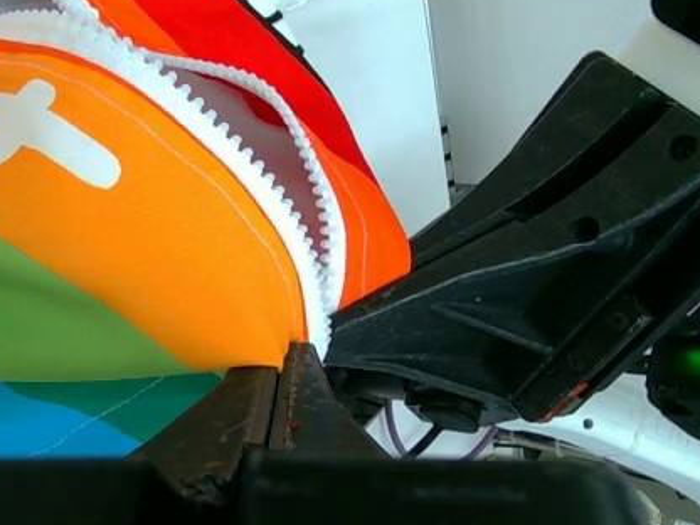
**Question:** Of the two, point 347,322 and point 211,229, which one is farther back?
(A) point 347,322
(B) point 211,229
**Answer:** (A)

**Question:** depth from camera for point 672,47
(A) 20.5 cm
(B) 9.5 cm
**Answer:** (A)

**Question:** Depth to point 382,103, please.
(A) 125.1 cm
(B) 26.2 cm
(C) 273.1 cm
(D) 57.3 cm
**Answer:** (D)

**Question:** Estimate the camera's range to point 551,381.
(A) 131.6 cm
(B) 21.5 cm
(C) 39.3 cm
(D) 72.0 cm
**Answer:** (B)

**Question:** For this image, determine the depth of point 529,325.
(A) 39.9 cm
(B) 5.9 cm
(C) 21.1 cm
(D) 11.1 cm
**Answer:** (C)

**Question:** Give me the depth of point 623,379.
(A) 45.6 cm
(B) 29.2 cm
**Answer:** (A)

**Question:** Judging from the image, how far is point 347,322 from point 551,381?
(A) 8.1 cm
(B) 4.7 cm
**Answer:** (A)

